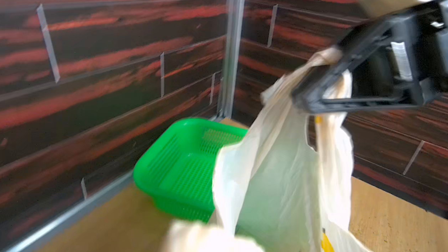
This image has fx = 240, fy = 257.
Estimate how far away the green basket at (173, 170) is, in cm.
56.9
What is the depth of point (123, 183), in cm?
57.0
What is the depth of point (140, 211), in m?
0.515
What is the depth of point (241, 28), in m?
0.752
